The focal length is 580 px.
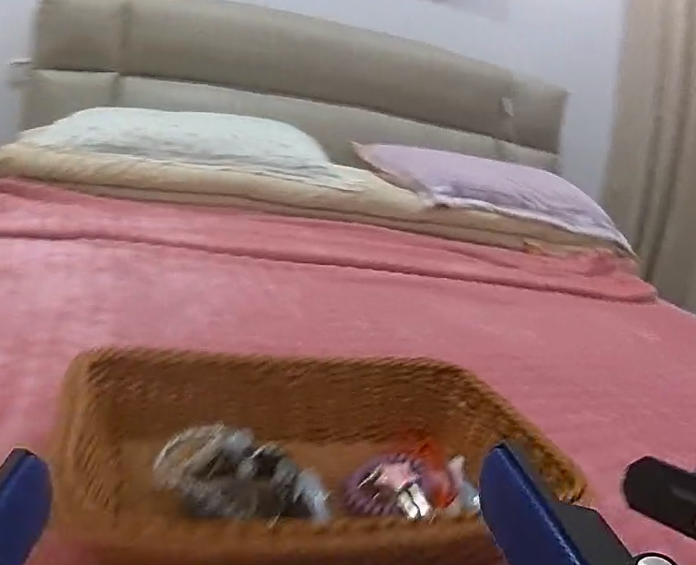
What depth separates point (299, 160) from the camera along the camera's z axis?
1.274 metres

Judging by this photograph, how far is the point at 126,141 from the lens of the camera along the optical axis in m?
1.142

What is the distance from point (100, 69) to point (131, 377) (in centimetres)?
148.7

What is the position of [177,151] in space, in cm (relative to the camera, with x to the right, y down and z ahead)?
(-36.1, -28.5, 117.8)

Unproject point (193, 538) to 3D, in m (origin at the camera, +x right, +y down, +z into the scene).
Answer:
(-0.060, 0.103, 0.208)

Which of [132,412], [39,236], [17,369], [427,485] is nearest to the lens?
[427,485]

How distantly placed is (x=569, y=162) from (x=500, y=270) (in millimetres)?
1381

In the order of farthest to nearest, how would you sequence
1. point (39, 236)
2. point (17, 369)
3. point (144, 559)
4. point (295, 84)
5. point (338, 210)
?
point (295, 84), point (338, 210), point (39, 236), point (17, 369), point (144, 559)

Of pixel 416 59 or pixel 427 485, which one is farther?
pixel 416 59

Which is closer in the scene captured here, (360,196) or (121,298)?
(121,298)

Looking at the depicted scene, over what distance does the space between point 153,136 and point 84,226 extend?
0.371 m

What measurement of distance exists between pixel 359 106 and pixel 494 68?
0.577 m

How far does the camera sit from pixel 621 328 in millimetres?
984

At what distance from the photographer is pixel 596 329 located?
36.96 inches

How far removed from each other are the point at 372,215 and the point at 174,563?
3.618 ft

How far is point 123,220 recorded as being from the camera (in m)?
0.973

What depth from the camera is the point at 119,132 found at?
1.148 meters

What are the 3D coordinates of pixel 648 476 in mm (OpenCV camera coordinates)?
(102, 62, 165)

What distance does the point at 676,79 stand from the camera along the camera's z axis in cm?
199.1

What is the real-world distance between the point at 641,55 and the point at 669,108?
304 millimetres

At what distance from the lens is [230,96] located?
166.0cm

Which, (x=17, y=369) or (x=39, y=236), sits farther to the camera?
(x=39, y=236)

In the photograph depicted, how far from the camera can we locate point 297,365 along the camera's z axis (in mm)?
399
